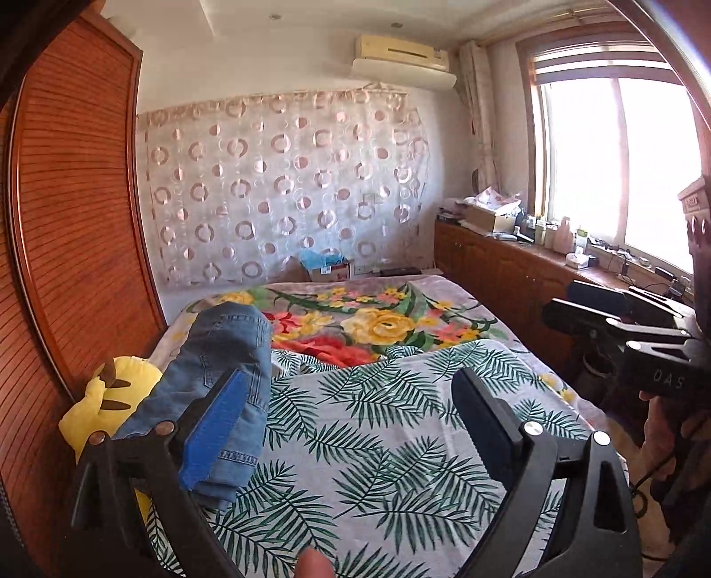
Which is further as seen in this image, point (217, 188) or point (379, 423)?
point (217, 188)

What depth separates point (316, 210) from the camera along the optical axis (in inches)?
74.95

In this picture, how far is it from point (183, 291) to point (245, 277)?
529 mm

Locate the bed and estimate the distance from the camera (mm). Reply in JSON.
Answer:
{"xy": [400, 445], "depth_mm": 326}

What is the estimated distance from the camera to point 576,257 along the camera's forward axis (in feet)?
3.610

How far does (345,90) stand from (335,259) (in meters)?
1.297

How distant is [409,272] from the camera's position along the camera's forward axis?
2.061 metres

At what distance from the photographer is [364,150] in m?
1.798

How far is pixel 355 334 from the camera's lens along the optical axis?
103.3 cm

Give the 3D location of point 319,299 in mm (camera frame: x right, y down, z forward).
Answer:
(-139, 4, 1295)

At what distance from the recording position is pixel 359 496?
0.843 feet

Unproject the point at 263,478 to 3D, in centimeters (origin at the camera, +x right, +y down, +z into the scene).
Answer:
(-10.5, 22.1, 27.4)

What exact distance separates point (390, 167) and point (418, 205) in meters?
0.373

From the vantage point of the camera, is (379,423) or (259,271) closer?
(379,423)

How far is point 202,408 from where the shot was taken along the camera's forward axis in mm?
85

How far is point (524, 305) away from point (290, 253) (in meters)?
1.622

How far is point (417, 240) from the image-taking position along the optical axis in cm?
214.2

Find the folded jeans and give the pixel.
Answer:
[222,369]

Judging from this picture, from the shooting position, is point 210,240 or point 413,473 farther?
point 210,240
